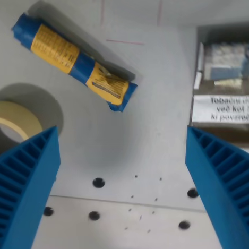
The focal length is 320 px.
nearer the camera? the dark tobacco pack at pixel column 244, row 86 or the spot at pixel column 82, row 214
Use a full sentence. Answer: In this photo, of the dark tobacco pack at pixel column 244, row 86 and the spot at pixel column 82, row 214, the one closer to the camera is the dark tobacco pack at pixel column 244, row 86.
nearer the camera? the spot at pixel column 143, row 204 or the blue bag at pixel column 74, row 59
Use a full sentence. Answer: In this photo, of the spot at pixel column 143, row 204 and the blue bag at pixel column 74, row 59, the one closer to the camera is the blue bag at pixel column 74, row 59.
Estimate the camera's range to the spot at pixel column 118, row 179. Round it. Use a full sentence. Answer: The depth of the spot at pixel column 118, row 179 is 46 cm.
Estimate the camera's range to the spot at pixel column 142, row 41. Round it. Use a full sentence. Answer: The camera is separated from the spot at pixel column 142, row 41 by 38 cm.
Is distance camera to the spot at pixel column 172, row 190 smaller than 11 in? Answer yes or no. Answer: No
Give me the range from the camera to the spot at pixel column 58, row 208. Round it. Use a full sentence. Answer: Seen from the camera, the spot at pixel column 58, row 208 lies at a depth of 48 cm.
